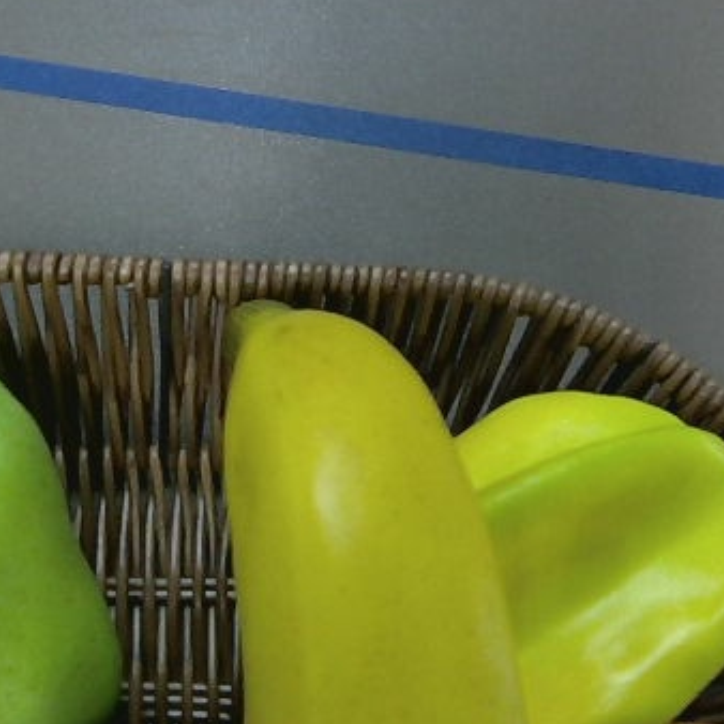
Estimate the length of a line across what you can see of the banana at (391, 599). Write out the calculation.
Physical span ≈ 3.8 cm
Edges: (239, 609), (502, 593)
Apparent span = sqrt((502 - 239)^2 + (609 - 593)^2) = 263 px
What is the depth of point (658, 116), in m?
0.277
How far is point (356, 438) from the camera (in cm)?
14.0
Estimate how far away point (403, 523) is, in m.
0.135
